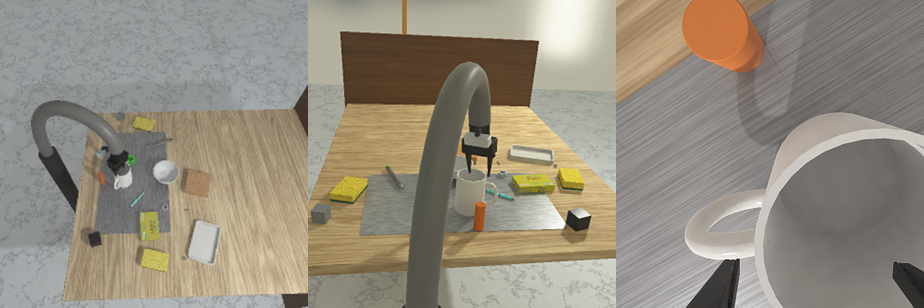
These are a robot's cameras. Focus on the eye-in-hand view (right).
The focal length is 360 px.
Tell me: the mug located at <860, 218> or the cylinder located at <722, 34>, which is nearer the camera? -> The cylinder.
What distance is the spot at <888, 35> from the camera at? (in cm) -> 20.6cm.
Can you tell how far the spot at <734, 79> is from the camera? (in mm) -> 215mm.
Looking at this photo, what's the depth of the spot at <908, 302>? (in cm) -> 14.3cm.
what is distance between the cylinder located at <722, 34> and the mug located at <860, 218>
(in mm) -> 138mm.
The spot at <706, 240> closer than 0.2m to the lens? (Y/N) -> Y.
